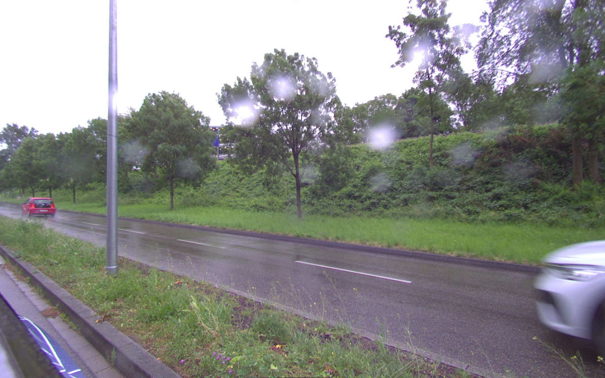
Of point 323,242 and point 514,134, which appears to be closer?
point 323,242

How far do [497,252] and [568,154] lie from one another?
12343mm

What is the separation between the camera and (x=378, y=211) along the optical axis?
57.9ft

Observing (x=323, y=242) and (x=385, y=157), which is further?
(x=385, y=157)

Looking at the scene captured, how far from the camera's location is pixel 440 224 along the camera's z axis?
13746mm

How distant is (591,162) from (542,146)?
9.55ft

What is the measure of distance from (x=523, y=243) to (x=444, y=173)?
356 inches

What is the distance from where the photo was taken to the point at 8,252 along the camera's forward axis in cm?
758

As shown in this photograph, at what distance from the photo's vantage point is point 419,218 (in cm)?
1572

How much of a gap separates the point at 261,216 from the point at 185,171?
794 centimetres

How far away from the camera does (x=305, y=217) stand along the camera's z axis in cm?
1733

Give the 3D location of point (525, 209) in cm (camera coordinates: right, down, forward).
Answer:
(950, 86, 1314)

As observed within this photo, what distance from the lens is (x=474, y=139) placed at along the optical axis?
21907 mm

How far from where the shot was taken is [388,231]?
12.3 m

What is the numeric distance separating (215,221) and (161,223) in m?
3.88

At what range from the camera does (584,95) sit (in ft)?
25.9

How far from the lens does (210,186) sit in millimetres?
34765

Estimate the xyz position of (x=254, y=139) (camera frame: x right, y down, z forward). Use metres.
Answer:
(-2.15, -2.35, 15.55)

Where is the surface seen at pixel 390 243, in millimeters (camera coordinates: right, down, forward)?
(2873, 1686, 9762)

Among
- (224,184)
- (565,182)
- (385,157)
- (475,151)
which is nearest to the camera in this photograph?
(565,182)

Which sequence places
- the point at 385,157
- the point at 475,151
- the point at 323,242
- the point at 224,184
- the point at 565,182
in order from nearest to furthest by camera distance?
the point at 323,242 < the point at 565,182 < the point at 475,151 < the point at 385,157 < the point at 224,184

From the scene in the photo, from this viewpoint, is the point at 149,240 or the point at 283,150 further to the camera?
the point at 283,150

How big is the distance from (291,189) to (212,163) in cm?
783
